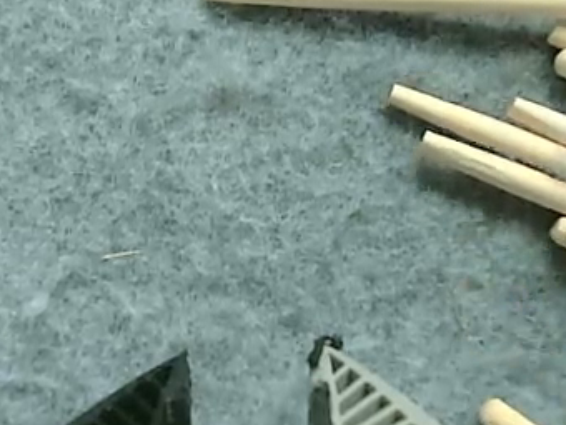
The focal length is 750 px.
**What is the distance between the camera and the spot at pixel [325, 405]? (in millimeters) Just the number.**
104

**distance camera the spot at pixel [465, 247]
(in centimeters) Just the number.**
14.6

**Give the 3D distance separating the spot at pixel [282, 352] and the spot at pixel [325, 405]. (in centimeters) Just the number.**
3.7

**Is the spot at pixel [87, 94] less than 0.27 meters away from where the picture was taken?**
Yes

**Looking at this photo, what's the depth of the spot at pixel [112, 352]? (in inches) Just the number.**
5.5

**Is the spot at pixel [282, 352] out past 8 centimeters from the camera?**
Yes

